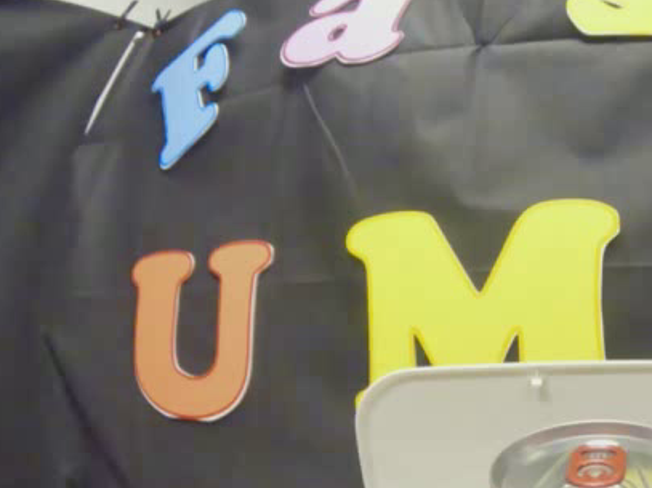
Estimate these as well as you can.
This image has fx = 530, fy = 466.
| camera range to point column 229, row 239 | 81.0 centimeters |
| point column 430, row 293 depth estimate | 62.8 centimeters |
| point column 482, row 122 range from camera | 66.9 centimeters |
| distance camera to point column 447, row 39 | 74.4 centimeters |
| depth order point column 582, row 60 vs point column 465, row 428 - farther | point column 582, row 60 |
